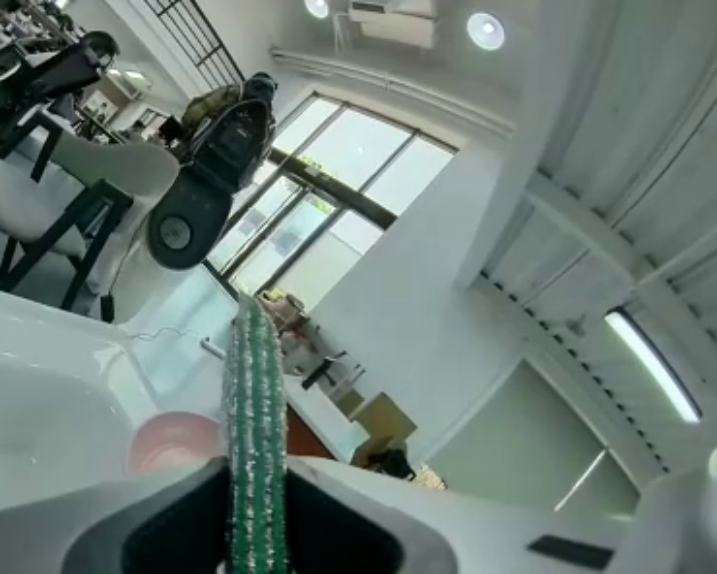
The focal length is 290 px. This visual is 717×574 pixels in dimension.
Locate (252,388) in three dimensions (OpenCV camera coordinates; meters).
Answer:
(-0.036, 0.036, 0.094)

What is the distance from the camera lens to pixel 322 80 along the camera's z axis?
17.590 ft

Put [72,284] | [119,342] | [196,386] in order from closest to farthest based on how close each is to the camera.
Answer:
[119,342]
[72,284]
[196,386]

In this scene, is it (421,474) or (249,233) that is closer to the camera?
(421,474)

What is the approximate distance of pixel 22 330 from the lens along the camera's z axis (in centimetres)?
17.7

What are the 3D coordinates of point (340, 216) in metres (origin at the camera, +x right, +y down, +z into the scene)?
(-0.260, -1.111, 4.631)

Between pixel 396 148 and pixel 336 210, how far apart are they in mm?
1548

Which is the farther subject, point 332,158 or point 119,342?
point 332,158

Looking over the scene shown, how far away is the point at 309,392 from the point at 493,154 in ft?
15.164

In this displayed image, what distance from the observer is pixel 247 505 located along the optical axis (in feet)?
0.242

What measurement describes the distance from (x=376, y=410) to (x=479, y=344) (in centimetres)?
149.2

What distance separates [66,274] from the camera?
103.2 centimetres

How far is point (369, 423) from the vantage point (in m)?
3.422

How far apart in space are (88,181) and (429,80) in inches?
210.77

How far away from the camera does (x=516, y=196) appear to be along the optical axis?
7.026 feet

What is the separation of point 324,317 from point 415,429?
182.0 cm

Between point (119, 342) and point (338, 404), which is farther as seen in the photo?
point (338, 404)

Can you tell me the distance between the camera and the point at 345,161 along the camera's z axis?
498.4 centimetres

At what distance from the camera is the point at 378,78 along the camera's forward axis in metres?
4.807

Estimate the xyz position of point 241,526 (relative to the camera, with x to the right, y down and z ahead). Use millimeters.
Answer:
(-31, 77, 70)

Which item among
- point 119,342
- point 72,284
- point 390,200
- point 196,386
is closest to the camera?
point 119,342

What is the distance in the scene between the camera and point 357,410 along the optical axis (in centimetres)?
352.0

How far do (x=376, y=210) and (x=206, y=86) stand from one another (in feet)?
13.319
